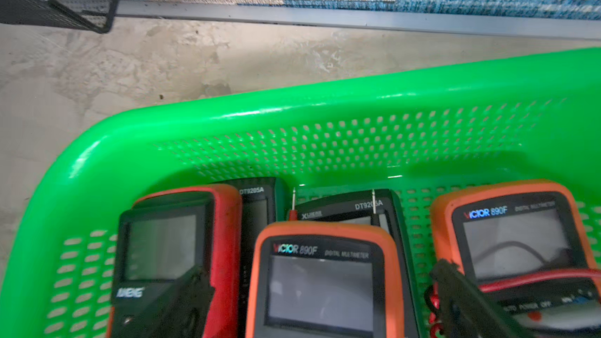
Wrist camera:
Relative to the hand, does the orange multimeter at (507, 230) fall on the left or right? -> right
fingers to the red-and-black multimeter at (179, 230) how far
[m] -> about 0.106 m
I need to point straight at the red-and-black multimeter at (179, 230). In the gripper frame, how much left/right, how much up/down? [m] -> 0.091 m to the left, 0.024 m down
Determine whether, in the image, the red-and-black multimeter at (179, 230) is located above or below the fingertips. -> above
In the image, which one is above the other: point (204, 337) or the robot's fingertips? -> the robot's fingertips
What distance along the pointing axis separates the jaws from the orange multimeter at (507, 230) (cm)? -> about 4.4 cm
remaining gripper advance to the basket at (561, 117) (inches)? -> about 2.6 in
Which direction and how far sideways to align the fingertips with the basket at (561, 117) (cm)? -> 13.6 cm to the right
